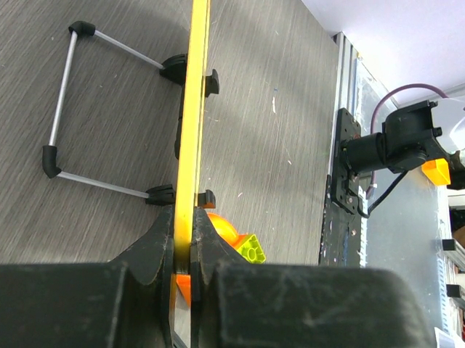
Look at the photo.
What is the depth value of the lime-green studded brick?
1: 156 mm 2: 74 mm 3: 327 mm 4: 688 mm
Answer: 3
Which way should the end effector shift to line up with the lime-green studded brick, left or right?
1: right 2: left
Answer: 1
